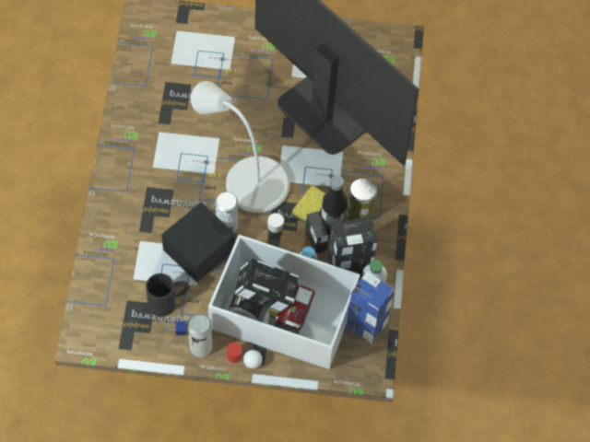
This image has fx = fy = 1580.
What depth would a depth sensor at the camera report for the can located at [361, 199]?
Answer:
3.8 metres
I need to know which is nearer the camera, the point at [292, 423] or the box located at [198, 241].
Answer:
the box located at [198, 241]
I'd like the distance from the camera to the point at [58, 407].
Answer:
4.4 metres
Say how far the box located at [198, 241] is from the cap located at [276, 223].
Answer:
0.2 metres
